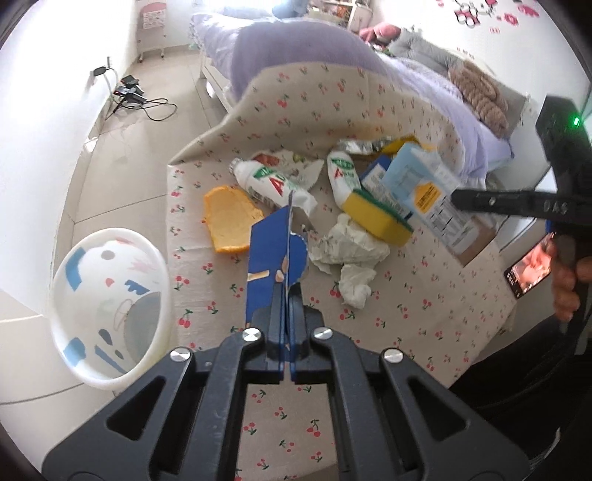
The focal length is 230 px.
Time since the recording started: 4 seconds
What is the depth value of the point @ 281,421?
0.147 m.

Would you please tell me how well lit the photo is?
Brightly lit overall.

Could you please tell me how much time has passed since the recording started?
4 seconds have passed since the recording started.

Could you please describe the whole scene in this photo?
A gripper reaches towards several discarded-looking items, including crumpled tissues, a piece of orange peel and packaging, on a pale cloth with a small red cherry-like pattern. A white bin-like container with blue markings stands on the tiled floor to the left, and a bed with lilac bedding is in the background. On the right, a person's hand is near a black device that reaches towards a light blue box.

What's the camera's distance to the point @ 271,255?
0.140 m.

